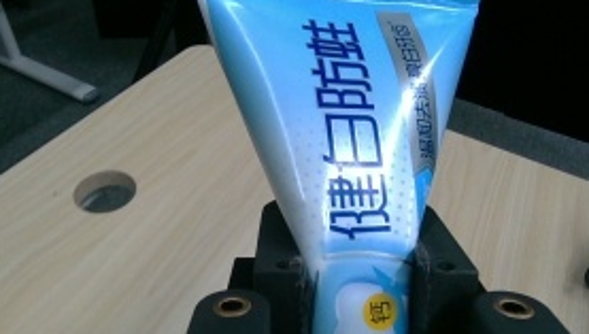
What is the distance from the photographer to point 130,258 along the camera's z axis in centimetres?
33.9

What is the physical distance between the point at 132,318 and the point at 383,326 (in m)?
0.269

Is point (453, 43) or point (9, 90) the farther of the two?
point (9, 90)

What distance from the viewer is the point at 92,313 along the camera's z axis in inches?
11.96

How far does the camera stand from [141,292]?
319 millimetres

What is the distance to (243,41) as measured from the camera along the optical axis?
0.085 meters

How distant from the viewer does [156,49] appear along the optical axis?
1541 millimetres

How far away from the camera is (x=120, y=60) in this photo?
1767 mm

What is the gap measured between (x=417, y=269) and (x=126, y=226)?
32.4 centimetres

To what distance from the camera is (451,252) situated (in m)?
0.079

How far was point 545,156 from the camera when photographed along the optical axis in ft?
4.871

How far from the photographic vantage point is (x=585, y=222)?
15.88 inches

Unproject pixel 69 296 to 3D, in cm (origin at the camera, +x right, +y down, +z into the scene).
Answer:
(-15.4, 8.9, 31.2)

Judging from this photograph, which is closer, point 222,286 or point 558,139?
point 222,286

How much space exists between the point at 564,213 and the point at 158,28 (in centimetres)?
139.0

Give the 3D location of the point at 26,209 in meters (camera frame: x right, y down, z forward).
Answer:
(-0.212, 0.034, 0.366)

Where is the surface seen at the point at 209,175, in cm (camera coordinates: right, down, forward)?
(-7.4, 0.8, 40.9)

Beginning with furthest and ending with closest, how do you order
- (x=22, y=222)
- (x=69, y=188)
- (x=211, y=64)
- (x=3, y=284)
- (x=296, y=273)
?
(x=211, y=64), (x=69, y=188), (x=22, y=222), (x=3, y=284), (x=296, y=273)

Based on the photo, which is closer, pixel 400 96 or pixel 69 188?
pixel 400 96

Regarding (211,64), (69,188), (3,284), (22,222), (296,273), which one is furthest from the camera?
(211,64)

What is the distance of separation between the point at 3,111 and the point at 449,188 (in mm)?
1534

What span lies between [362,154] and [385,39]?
0.076ft

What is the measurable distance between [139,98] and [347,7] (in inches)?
16.98
